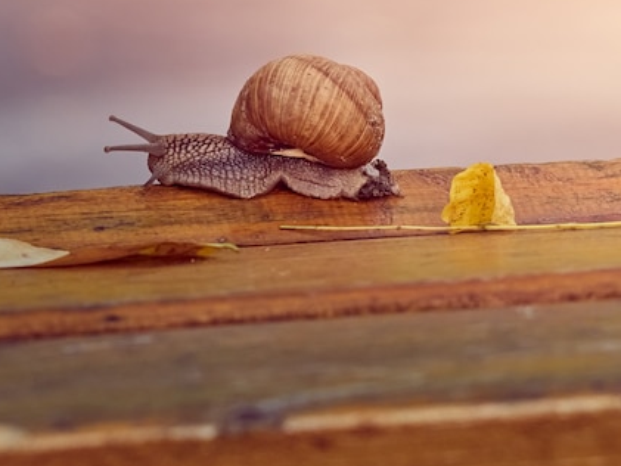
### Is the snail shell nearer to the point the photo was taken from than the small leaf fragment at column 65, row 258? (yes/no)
no

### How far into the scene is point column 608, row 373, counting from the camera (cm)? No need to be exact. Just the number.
28

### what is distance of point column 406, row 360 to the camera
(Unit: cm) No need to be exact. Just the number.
29

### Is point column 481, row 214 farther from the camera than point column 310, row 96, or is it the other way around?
point column 310, row 96

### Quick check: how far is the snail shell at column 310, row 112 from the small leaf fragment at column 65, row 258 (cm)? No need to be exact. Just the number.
14

